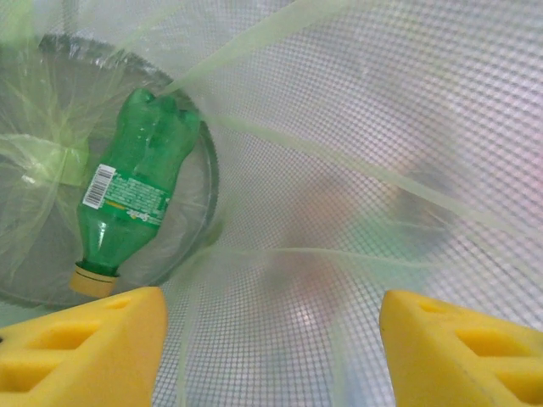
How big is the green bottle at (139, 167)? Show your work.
Real size ≈ 15.9 cm
Edge pixels: (85, 293), (171, 96)
Size in pixels = √((171 − 85)² + (293 − 96)²) = 215 px
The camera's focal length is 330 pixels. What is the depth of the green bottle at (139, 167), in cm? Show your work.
Depth = focal length × real size / size in pixels = 330 × 15.9 / 215 = 24.4 cm
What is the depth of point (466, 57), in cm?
11.3
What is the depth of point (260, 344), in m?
0.174
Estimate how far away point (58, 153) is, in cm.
26.1
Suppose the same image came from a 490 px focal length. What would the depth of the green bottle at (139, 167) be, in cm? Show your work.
Depth = focal length × real size / size in pixels = 490 × 15.9 / 215 = 36.2 cm
